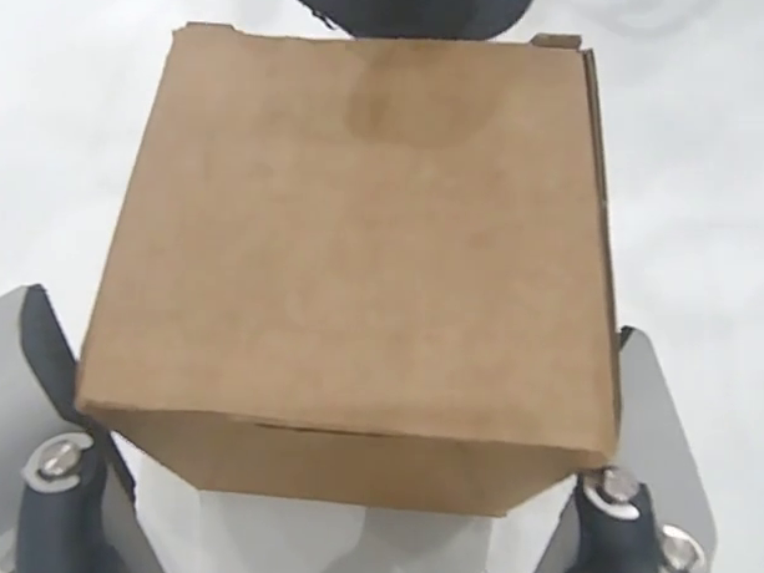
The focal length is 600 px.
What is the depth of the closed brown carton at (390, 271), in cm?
9.4
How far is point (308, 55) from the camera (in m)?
0.113
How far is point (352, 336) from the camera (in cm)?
8.5
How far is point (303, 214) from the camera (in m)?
0.097
